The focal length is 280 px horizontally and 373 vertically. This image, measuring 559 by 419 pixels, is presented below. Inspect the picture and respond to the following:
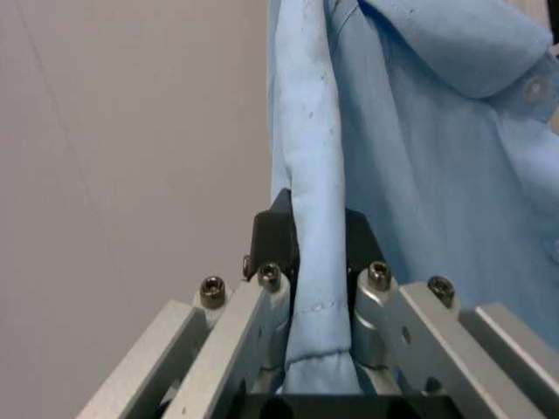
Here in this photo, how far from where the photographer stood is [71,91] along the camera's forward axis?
463 mm

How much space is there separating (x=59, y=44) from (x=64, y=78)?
0.043 metres

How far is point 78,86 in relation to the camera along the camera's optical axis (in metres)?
0.471

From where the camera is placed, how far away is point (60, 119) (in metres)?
0.447

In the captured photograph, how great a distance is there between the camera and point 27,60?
43.3cm

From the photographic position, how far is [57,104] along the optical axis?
44.7 cm

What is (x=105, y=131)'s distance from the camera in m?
0.488

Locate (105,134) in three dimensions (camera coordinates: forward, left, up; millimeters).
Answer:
(487, 296, 98)

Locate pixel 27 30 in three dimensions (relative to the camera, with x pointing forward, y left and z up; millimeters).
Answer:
(439, 387, 210)

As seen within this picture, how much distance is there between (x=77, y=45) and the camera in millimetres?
479

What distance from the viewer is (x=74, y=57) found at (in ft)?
1.556

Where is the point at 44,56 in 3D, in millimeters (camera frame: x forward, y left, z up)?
(448, 368, 184)

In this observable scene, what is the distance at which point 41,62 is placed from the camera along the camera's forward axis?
1.454 feet
